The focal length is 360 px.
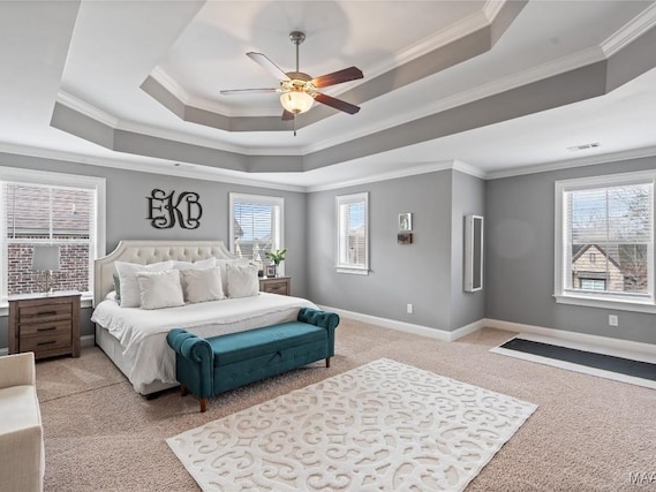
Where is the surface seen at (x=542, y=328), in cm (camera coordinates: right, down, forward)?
(305, 118, 501)

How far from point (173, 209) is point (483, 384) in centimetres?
459

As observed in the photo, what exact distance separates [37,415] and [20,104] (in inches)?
96.6

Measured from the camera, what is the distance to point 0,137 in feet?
12.4

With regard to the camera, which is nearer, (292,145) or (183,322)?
(183,322)

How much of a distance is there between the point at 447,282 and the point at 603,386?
78.5 inches

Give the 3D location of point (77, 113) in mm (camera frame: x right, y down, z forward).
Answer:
(-2591, -1374, 3736)

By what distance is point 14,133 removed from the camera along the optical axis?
11.9ft

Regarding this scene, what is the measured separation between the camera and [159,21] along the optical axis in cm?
221

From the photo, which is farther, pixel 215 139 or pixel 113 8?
pixel 215 139

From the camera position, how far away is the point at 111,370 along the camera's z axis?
146 inches

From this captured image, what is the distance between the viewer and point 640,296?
4265mm

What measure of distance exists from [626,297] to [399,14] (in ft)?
14.2

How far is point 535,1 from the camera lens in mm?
2088

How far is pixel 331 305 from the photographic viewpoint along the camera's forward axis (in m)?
6.58

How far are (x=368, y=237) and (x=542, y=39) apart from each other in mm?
3723

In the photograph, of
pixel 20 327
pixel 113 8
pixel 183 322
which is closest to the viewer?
pixel 113 8

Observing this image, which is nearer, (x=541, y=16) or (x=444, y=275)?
(x=541, y=16)

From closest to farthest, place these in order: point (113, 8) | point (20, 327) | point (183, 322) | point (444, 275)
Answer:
point (113, 8) < point (183, 322) < point (20, 327) < point (444, 275)

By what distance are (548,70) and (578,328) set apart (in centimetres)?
350

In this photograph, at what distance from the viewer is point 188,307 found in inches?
151

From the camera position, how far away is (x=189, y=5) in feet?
6.75

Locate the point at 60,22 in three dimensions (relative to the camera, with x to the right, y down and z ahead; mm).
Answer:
(-1357, -1135, 1832)
